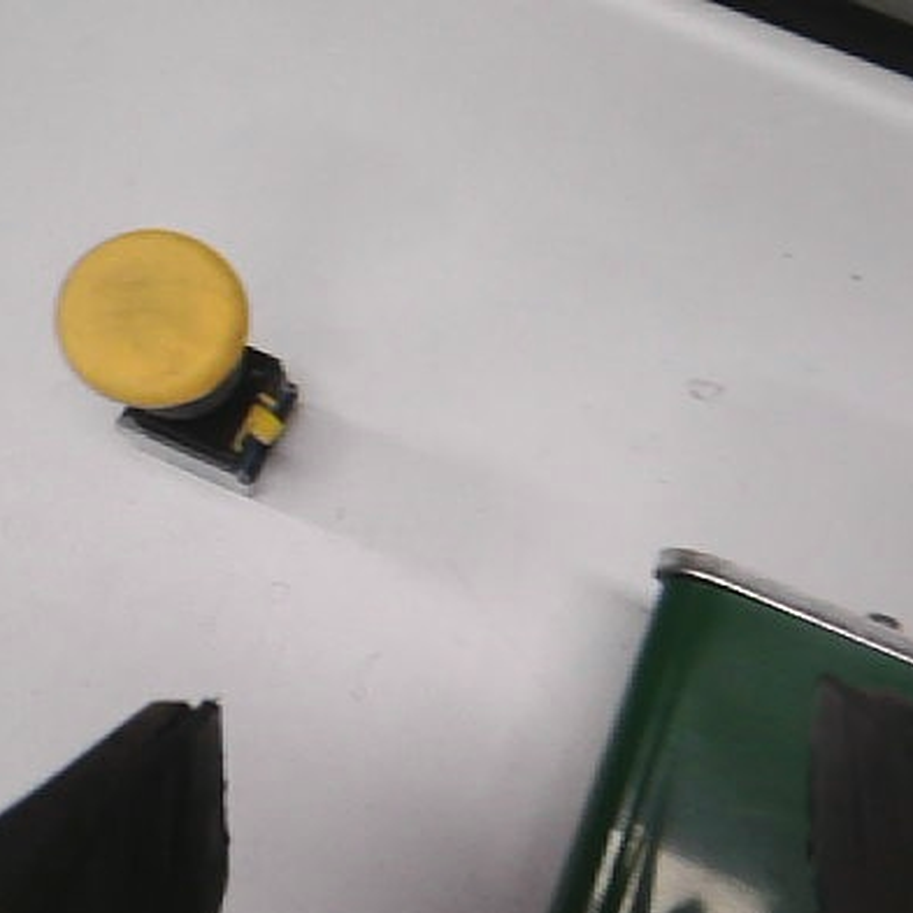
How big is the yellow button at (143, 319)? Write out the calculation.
True size ~ 3.7 cm
Opposite edges: (59, 319), (247, 319)
Apparent size = 247 - 59 = 188 px
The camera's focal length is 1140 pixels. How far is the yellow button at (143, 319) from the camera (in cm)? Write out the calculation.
Depth = focal length * true size / apparent size = 1140 * 3.7 / 188 = 22.4 cm
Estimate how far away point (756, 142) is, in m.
0.333
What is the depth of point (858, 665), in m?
0.222
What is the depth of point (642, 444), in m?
0.305
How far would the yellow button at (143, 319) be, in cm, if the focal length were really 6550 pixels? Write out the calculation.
Depth = focal length * true size / apparent size = 6550 * 3.7 / 188 = 128.9 cm
